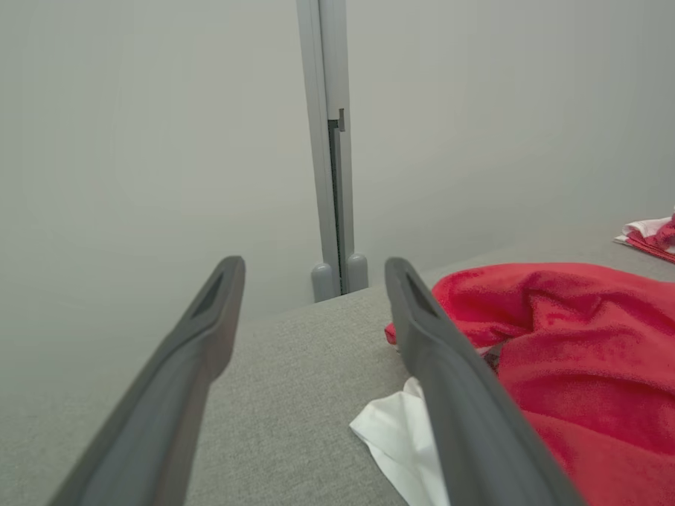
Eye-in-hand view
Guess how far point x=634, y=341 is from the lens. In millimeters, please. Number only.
148
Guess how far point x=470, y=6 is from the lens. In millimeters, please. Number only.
531
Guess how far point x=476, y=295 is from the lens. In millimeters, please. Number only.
213
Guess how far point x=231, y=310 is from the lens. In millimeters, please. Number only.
85
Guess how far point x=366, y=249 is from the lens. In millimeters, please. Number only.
675
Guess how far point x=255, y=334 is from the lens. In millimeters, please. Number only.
329
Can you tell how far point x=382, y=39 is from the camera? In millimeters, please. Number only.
511
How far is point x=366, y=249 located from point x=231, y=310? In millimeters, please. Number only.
595
